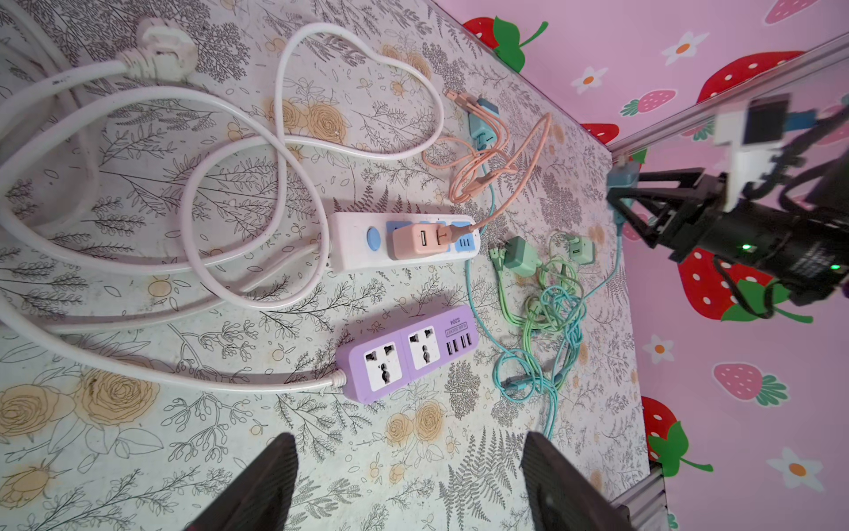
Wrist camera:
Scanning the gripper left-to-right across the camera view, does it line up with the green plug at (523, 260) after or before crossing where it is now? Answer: after
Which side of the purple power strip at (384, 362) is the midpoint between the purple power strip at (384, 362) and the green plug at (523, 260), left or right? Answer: right
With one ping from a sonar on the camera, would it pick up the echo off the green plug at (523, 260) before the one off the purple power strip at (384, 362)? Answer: no
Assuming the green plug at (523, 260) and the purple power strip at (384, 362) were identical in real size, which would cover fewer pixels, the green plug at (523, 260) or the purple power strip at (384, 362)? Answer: the green plug
